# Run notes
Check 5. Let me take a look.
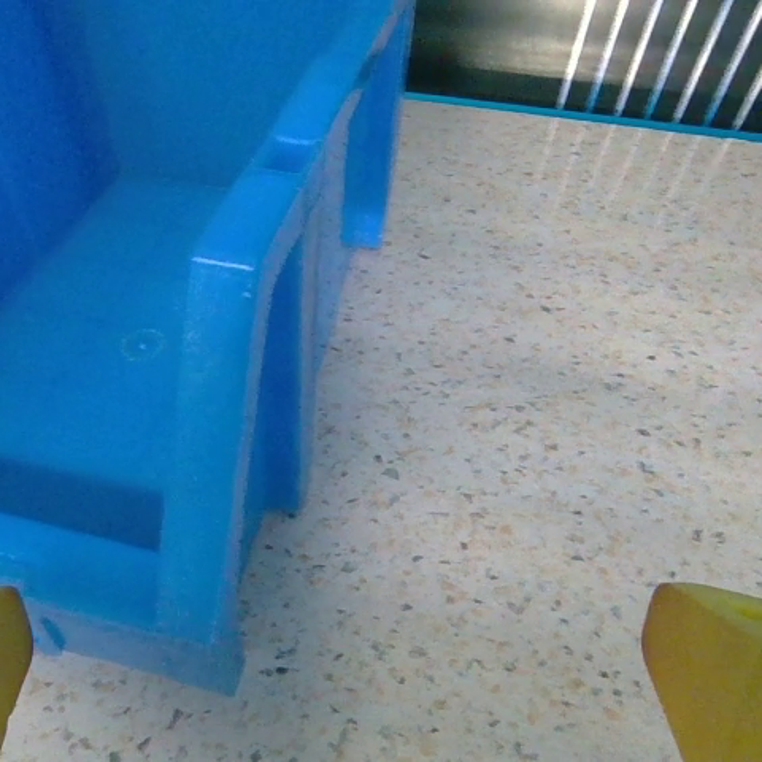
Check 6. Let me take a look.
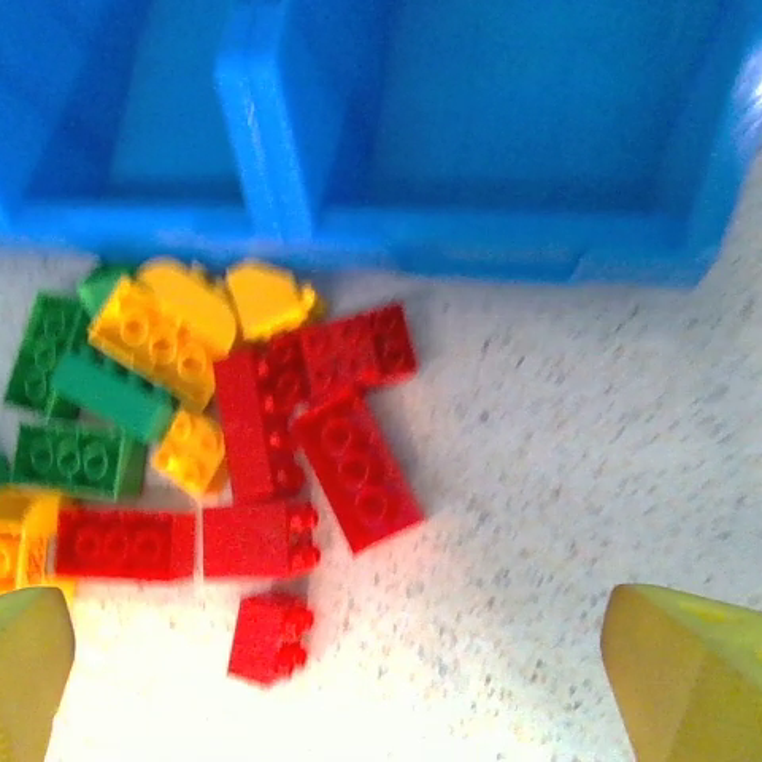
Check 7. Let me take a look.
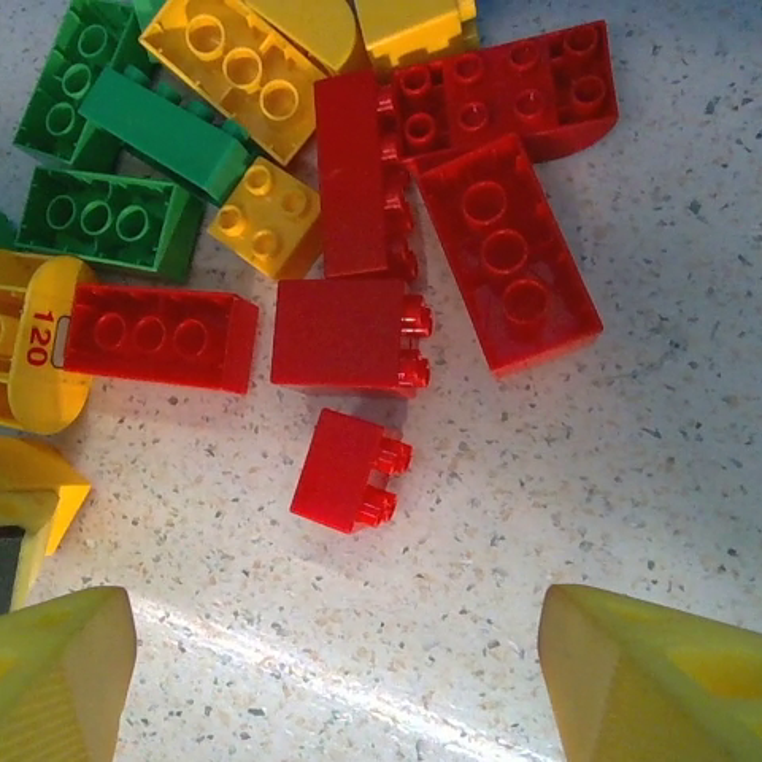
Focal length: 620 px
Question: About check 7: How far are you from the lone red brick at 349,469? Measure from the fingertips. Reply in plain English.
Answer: The distance from the fingertips to the lone red brick at 349,469 is 8.3 cm.

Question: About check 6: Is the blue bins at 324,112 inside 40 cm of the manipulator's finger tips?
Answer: yes

